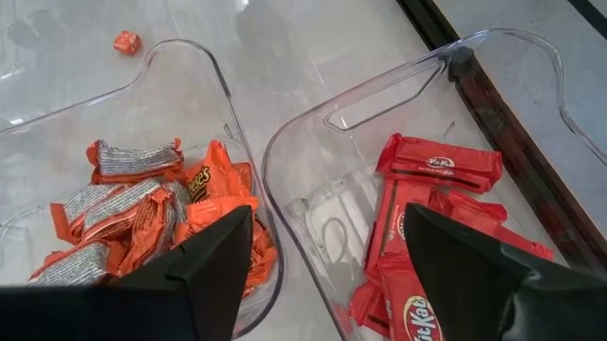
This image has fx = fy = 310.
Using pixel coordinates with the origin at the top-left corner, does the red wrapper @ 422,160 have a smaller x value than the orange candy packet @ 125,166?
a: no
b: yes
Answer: a: no
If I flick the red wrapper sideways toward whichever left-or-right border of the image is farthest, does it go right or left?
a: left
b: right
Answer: a: left
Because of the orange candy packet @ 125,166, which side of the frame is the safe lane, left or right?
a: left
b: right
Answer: b: right
